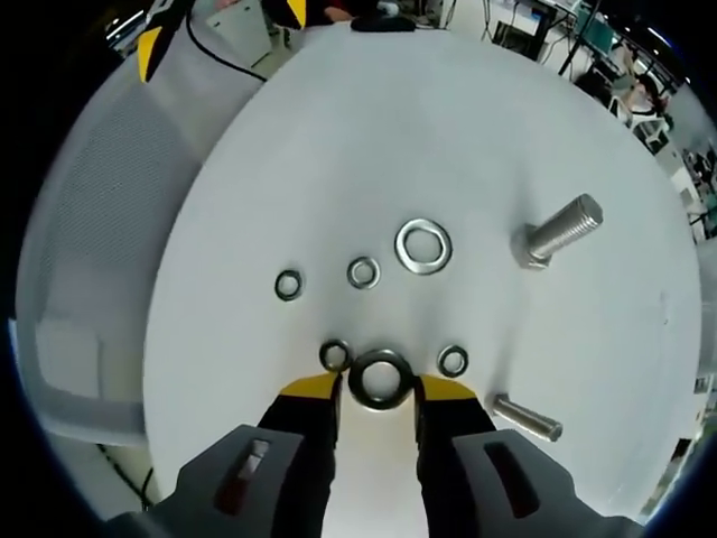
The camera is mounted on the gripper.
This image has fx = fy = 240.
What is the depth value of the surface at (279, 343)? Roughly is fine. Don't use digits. Thirteen centimetres.
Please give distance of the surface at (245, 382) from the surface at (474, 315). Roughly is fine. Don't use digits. Fourteen centimetres.
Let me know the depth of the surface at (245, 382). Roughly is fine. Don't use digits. Twelve centimetres.
